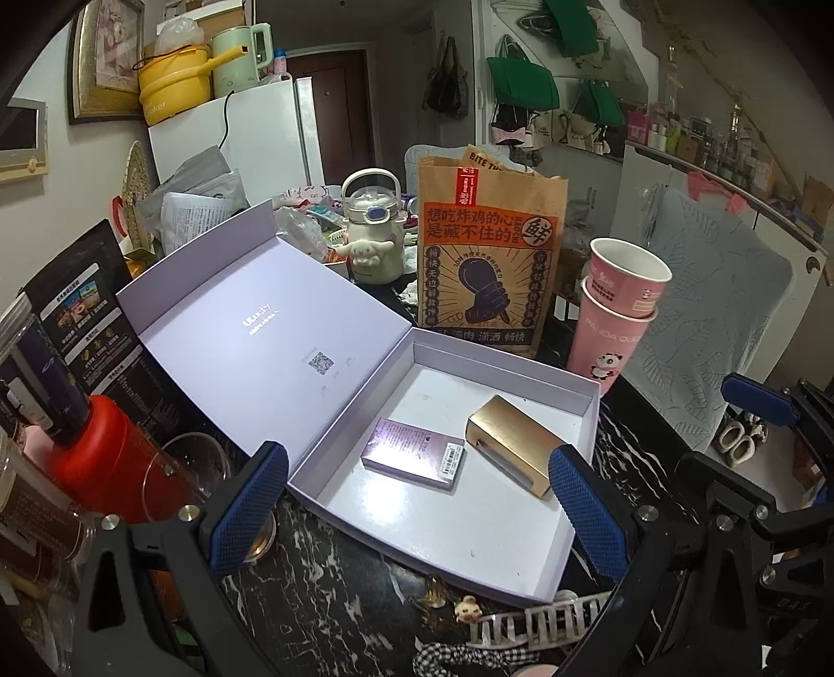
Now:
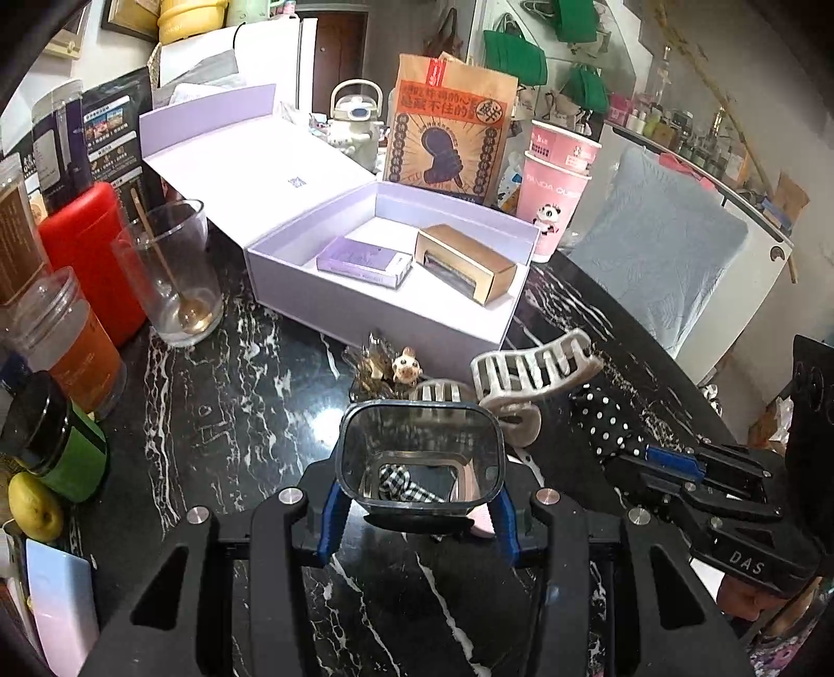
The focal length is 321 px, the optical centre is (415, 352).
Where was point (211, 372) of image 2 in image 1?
[281, 591]
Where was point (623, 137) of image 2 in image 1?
[647, 157]
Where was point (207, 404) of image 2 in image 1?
[286, 624]
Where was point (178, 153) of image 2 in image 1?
[177, 326]
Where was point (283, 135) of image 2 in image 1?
[295, 273]
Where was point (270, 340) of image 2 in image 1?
[331, 560]
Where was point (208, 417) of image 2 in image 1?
[290, 635]
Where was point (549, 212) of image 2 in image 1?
[609, 360]
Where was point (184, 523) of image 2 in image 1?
on the gripper
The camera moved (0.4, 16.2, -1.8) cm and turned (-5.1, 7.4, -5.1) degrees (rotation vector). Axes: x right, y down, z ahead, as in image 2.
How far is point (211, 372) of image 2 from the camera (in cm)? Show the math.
Same point in image 1: (281, 591)
Lens distortion: too large to triangulate
Depth: about 21.8 cm
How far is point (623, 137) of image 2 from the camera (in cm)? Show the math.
Same point in image 1: (647, 157)
Lens distortion: too large to triangulate
Depth: about 110.4 cm
